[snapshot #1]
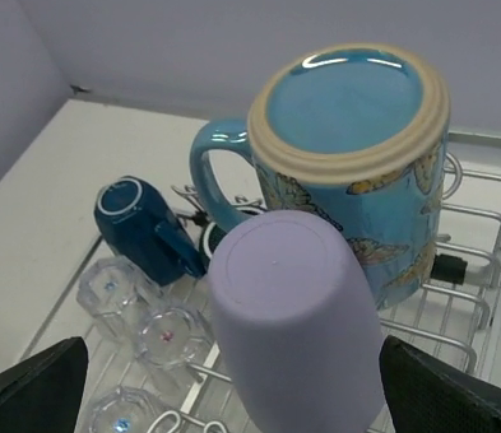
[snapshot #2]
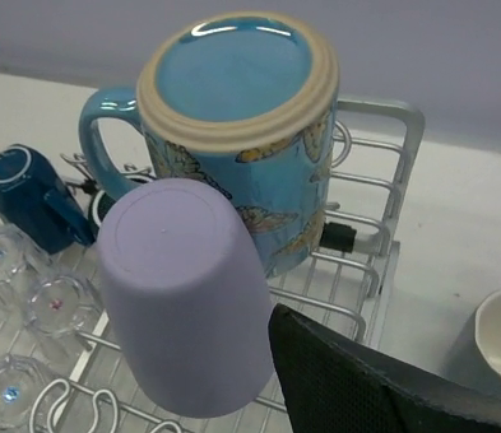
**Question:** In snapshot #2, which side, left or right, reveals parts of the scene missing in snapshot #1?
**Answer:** right

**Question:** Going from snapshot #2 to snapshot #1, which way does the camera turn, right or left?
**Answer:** left

